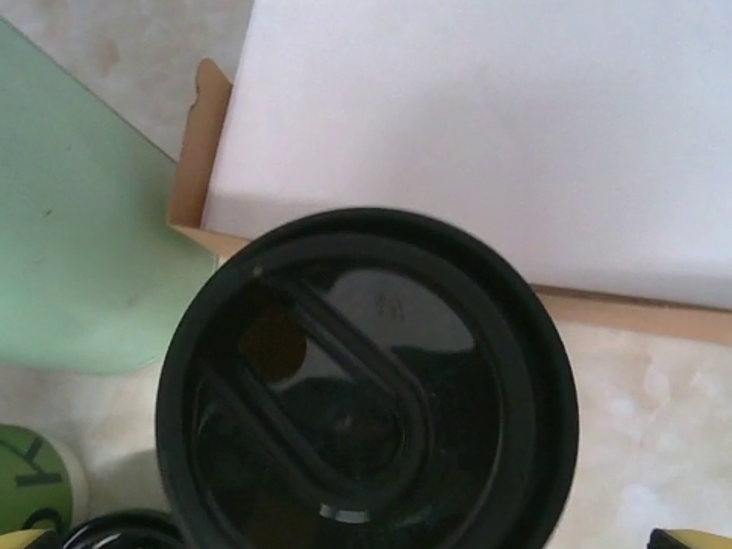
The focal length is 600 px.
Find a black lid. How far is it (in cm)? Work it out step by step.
Pixel: (369, 416)
Opposite edges: (158, 424), (576, 424)
Span in pixels = 576 − 158 = 418 px
Physical span ≈ 8.0 cm
Distance from the camera = focal length × physical span / span in pixels = 600 × 8.0 / 418 = 11.5 cm
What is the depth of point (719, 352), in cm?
20.9
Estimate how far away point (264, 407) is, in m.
0.117
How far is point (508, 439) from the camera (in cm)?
10.4
